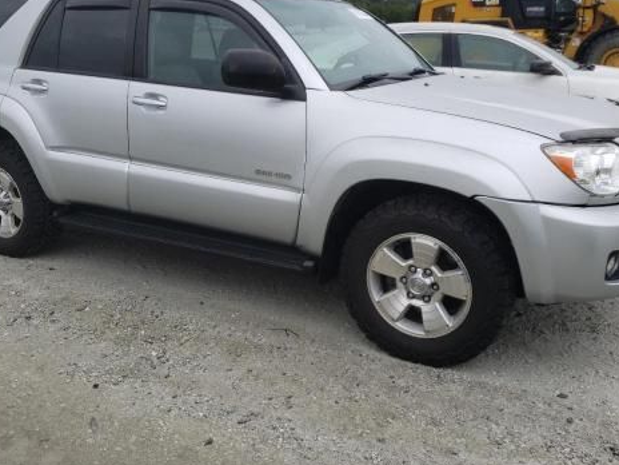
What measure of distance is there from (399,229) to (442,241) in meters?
0.21

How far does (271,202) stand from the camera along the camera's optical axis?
3.65 metres

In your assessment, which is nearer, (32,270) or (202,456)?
(202,456)

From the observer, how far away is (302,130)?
3.52m

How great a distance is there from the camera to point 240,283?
4.47m

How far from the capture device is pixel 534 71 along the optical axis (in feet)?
23.3

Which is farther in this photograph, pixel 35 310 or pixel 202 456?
pixel 35 310

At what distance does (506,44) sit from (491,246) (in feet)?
16.3

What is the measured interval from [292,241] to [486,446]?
4.58ft

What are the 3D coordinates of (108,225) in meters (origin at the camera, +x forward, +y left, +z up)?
(4.30, 1.23, 0.04)

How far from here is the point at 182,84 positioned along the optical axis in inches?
153

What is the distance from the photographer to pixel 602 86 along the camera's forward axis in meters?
7.44

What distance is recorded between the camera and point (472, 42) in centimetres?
762

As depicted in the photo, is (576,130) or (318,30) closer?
(576,130)

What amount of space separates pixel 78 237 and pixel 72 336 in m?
1.76

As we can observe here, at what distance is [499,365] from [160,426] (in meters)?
1.66

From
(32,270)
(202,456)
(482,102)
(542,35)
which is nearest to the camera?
(202,456)

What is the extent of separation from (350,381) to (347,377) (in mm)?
38

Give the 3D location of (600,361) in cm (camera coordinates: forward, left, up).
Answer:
(361, -145, -64)

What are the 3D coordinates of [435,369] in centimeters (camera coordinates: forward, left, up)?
(348, -61, -66)

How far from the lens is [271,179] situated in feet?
11.9

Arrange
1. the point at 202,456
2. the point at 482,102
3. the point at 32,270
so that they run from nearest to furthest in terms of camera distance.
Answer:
the point at 202,456 → the point at 482,102 → the point at 32,270

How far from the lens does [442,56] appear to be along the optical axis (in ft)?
25.1
